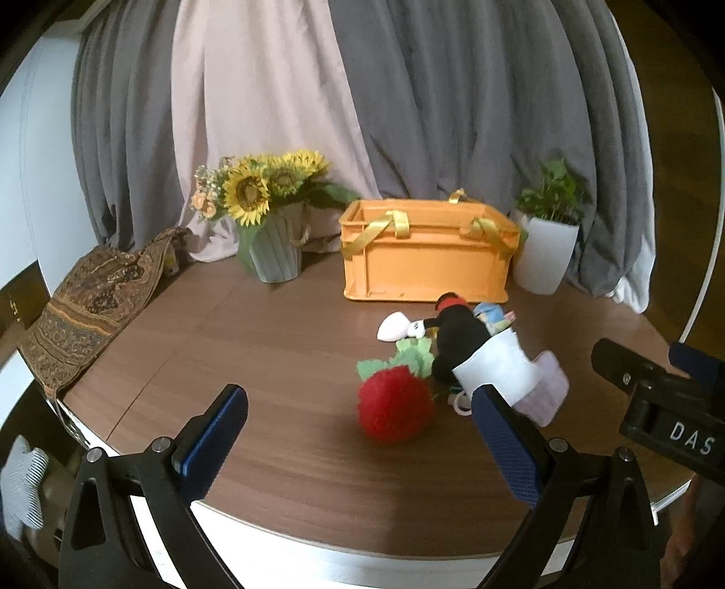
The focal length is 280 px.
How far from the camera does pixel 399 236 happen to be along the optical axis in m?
0.397

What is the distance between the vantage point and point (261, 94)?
46.4 cm

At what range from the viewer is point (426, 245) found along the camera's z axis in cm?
41.4

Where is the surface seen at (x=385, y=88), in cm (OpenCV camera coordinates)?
(5.3, -45.0, 43.7)

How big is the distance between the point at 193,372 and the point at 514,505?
42.7 centimetres

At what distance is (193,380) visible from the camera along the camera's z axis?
33.0 centimetres

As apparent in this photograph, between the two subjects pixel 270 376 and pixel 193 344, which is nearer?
pixel 270 376

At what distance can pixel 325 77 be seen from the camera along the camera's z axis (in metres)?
0.456

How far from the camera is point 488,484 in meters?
0.201

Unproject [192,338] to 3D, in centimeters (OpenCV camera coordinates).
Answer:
(-28.7, 5.2, 41.3)

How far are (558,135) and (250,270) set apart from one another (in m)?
0.737

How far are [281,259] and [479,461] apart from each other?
48.1cm

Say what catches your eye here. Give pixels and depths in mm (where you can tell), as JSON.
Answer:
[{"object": "orange crate", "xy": [426, 267], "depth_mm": 437}, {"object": "white potted plant", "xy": [544, 256], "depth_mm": 430}, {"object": "patterned cloth", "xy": [91, 304]}, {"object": "red plush strawberry", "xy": [393, 410], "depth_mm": 238}, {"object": "white cloth", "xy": [496, 369], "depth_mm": 252}, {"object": "lilac towel", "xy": [546, 392], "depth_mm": 238}]

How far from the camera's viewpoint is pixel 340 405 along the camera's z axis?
0.298m

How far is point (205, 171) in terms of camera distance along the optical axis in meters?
0.423

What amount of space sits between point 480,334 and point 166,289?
69.5cm

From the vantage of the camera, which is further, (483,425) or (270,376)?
(270,376)

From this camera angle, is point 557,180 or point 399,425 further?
point 557,180
